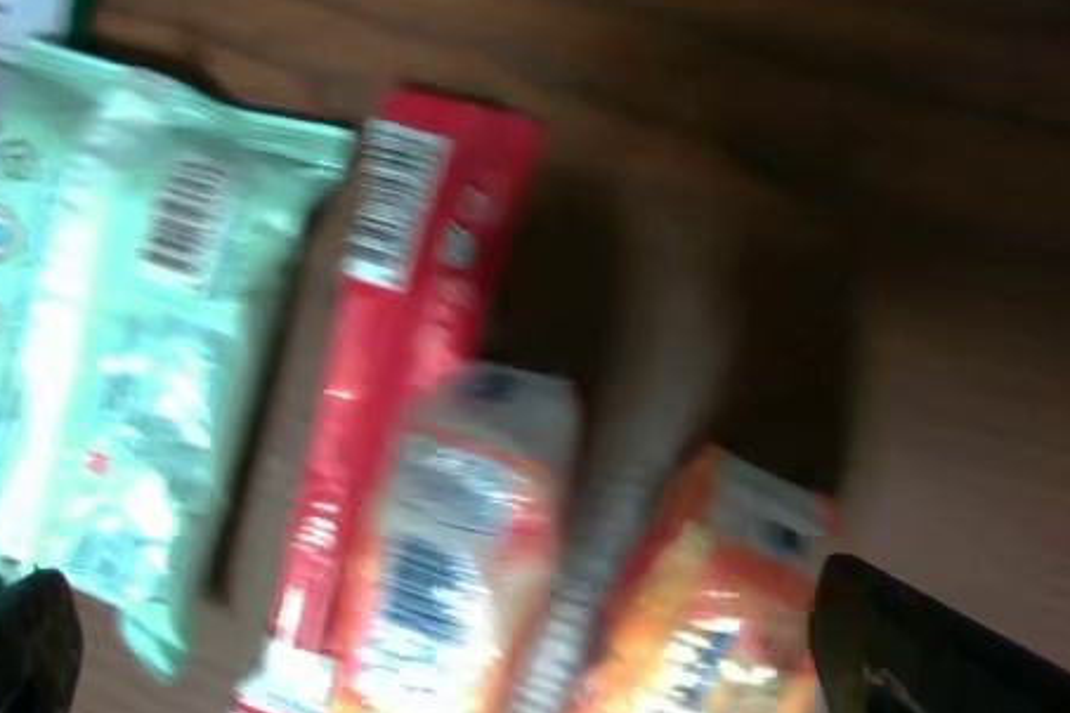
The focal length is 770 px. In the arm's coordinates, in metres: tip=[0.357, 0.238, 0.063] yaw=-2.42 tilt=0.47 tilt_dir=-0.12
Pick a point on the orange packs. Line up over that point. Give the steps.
Orange packs: at (449, 570)
Going straight down, the gripper lands at: (473, 577)
Offset right in the image: about -0.004 m
Offset up in the image: about 0.000 m
Image right, in the arm's axes = (cos(yaw), sin(yaw)) = (cos(-2.42), sin(-2.42)) = (-0.751, -0.661)
Image up, in the arm's axes = (-sin(yaw), cos(yaw)) = (0.661, -0.751)
Move = offset right * image right + offset up * image up = -0.004 * (-0.751, -0.661) + 0.000 * (0.661, -0.751) = (0.003, 0.003) m
New position = tip + move = (0.357, 0.238) + (0.003, 0.003) = (0.360, 0.241) m
Distance to move = sqrt(0.003^2 + 0.003^2) = 0.004 m
Lined up already (within 0.02 m)? 0.004 < 0.02, so yes
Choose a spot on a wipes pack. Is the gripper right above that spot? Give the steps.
Wipes pack: at (131, 336)
Going straight down, the gripper lands at: (473, 577)
Offset right in the image: about -0.084 m
Offset up in the image: about 0.033 m
Image right, in the arm's axes = (cos(yaw), sin(yaw)) = (cos(-2.42), sin(-2.42)) = (-0.751, -0.661)
Image up, in the arm's axes = (-sin(yaw), cos(yaw)) = (0.661, -0.751)
Move = offset right * image right + offset up * image up = -0.084 * (-0.751, -0.661) + 0.033 * (0.661, -0.751) = (0.085, 0.031) m
New position = tip + move = (0.357, 0.238) + (0.085, 0.031) = (0.442, 0.269) m
Distance to move = sqrt(0.085^2 + 0.031^2) = 0.090 m
Lined up (within 0.02 m)? 0.090 >= 0.02, so no
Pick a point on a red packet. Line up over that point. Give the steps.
Red packet: at (388, 357)
Going straight down, the gripper lands at: (473, 577)
Offset right in the image: about -0.029 m
Offset up in the image: about 0.029 m
Image right, in the arm's axes = (cos(yaw), sin(yaw)) = (cos(-2.42), sin(-2.42)) = (-0.751, -0.661)
Image up, in the arm's axes = (-sin(yaw), cos(yaw)) = (0.661, -0.751)
Move = offset right * image right + offset up * image up = -0.029 * (-0.751, -0.661) + 0.029 * (0.661, -0.751) = (0.041, -0.003) m
New position = tip + move = (0.357, 0.238) + (0.041, -0.003) = (0.398, 0.235) m
Distance to move = sqrt(0.041^2 + (-0.003)^2) = 0.041 m
Lined up already (within 0.02 m)? 0.041 >= 0.02, so no
